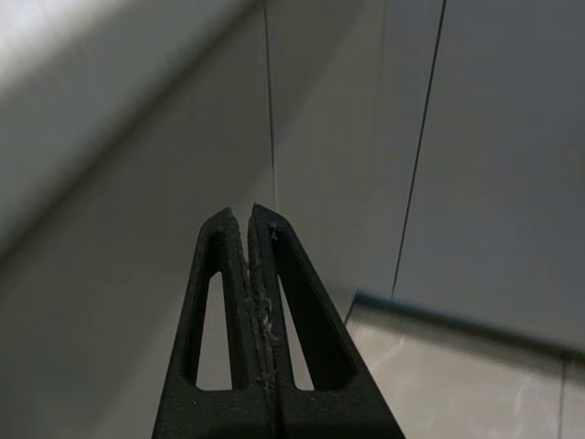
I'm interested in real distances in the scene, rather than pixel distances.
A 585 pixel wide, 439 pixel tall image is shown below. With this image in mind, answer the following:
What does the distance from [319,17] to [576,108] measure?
418 millimetres

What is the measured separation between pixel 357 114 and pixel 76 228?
0.480 meters

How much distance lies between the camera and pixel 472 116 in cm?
75.0

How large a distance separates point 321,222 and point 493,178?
319 millimetres

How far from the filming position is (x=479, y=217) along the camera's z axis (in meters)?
0.872

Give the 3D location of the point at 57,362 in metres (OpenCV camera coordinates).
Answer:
(-0.101, 0.061, 0.216)

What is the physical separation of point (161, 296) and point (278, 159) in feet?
0.562

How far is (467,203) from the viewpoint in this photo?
2.807 feet

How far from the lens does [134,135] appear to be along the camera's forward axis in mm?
233

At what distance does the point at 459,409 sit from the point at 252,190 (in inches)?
29.35

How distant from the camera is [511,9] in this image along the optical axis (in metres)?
0.642

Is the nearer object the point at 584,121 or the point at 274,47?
the point at 274,47

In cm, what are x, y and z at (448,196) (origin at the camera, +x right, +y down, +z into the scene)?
(22.6, -3.3, 85.5)

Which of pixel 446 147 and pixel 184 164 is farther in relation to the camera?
pixel 446 147

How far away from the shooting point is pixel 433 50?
69.7cm

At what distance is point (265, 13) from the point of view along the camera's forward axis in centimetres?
33.2

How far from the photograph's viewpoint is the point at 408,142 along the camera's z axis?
803 mm

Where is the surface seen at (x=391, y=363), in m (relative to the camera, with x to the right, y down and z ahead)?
(0.176, 0.266, 1.025)

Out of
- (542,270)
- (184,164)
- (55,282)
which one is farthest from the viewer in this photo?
(542,270)

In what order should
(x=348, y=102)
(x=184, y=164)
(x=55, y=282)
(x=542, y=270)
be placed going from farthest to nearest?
(x=542, y=270) > (x=348, y=102) > (x=184, y=164) > (x=55, y=282)

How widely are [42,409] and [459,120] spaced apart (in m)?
0.665

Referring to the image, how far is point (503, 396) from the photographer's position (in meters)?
0.980

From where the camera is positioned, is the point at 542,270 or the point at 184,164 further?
the point at 542,270
